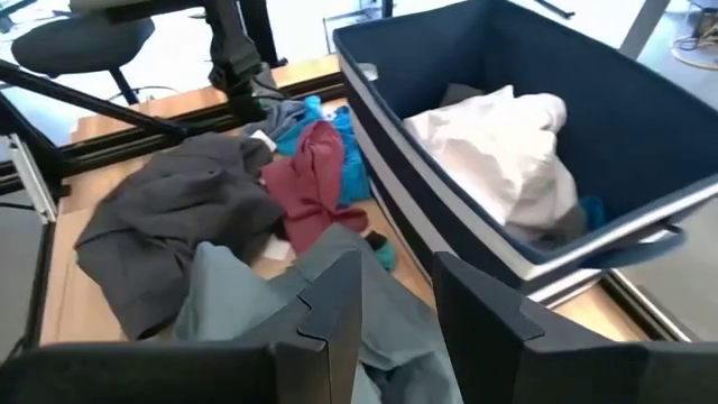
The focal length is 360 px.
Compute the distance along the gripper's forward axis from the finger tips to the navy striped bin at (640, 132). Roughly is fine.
13 inches
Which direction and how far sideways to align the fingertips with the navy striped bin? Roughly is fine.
Right 12 inches
